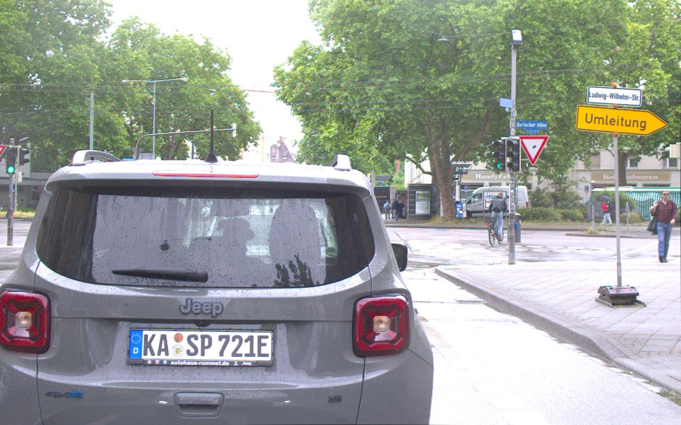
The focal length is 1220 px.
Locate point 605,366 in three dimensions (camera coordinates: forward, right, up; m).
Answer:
(11.65, 2.56, -1.50)

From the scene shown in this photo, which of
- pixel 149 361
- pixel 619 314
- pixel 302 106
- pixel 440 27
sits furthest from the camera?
pixel 302 106

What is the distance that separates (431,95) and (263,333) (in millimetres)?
67560

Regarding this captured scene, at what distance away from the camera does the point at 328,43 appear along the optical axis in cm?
7897

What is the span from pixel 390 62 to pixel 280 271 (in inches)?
2701

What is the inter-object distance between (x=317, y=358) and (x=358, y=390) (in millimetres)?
193

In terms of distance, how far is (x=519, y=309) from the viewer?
57.5ft

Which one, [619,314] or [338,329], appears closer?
[338,329]

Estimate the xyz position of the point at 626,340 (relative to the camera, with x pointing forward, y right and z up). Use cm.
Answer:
(1273, 302, -137)

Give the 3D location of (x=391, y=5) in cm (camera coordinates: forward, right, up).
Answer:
(7097, 308, 1180)

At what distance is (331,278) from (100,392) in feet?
3.00

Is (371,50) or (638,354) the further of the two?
(371,50)

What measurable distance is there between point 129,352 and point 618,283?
17.3m

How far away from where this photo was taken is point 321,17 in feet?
248

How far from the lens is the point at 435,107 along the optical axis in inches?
3085

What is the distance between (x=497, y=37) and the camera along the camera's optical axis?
68661mm

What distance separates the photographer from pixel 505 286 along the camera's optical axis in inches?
821

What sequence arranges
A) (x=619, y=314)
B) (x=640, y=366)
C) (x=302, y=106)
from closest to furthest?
(x=640, y=366)
(x=619, y=314)
(x=302, y=106)

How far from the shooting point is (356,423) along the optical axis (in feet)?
14.3

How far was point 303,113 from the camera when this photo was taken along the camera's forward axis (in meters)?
74.8

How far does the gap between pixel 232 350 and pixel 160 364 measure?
263 mm

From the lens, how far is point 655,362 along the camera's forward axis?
459 inches
